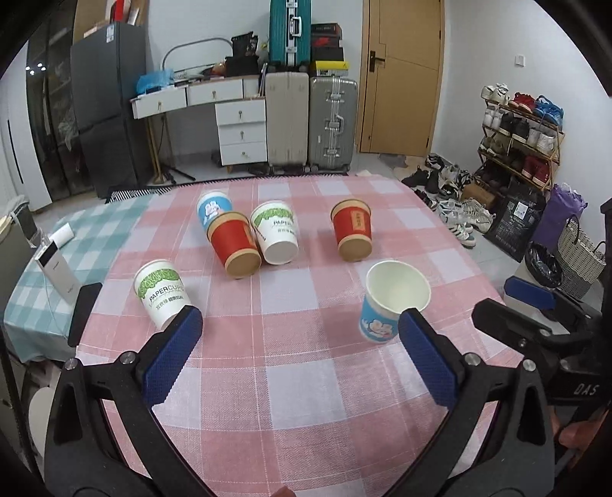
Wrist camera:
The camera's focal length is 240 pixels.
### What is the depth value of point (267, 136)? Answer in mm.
1562mm.

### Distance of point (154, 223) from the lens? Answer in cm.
45.1cm.

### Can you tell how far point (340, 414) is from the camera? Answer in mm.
193mm.

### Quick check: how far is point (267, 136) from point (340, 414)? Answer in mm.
1678mm.

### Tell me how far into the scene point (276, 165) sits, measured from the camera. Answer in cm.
172.3cm.

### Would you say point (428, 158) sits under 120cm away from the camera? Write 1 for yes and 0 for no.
0

